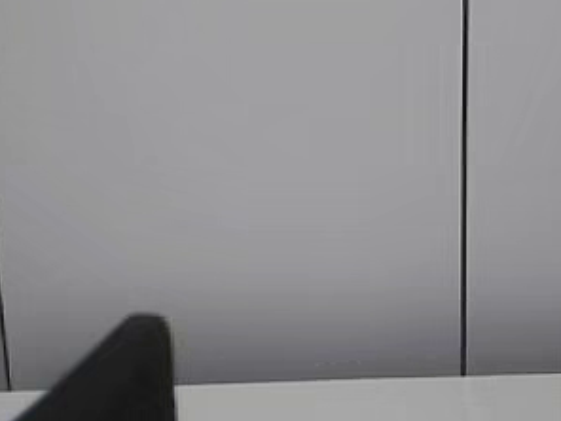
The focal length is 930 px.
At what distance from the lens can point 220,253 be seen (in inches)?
31.65

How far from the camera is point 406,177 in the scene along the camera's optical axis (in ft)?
2.503

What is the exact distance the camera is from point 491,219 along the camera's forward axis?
30.20 inches

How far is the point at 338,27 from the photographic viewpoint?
2.394 feet

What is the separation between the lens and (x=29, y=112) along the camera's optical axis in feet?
2.578

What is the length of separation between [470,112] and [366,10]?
0.119 meters

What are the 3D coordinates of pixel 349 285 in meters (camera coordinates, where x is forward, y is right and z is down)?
(0.799, 0.059, 0.063)

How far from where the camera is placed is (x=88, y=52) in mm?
762

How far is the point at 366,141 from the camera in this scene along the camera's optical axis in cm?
75.7

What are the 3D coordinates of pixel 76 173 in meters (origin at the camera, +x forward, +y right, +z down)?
(0.798, -0.168, -0.032)

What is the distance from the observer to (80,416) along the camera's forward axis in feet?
0.316

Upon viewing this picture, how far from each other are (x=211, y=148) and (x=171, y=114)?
0.043m

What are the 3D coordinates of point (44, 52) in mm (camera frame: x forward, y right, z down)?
(767, -190, -129)

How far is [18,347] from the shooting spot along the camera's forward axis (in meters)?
0.856

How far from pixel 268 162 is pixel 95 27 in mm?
175

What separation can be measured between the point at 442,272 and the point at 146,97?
28.5 centimetres

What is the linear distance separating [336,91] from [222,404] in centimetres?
25.4

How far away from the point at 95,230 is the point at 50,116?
10.3cm
